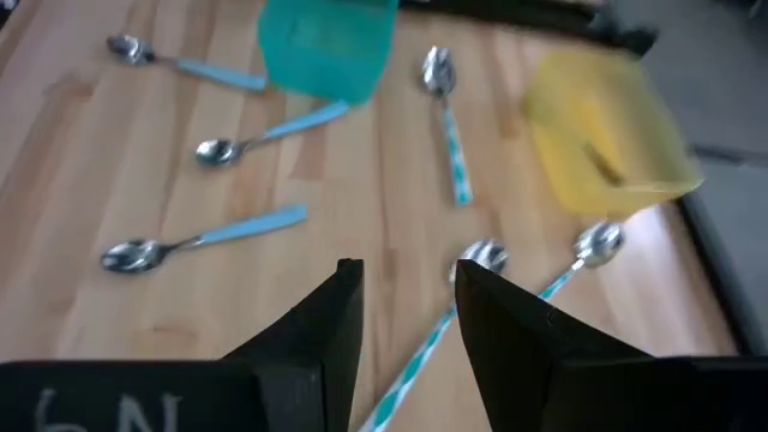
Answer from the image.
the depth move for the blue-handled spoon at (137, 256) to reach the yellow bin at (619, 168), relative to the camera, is farther
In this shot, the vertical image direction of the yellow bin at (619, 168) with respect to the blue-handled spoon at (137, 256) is up.
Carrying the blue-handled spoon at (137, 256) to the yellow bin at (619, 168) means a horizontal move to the right in the frame.
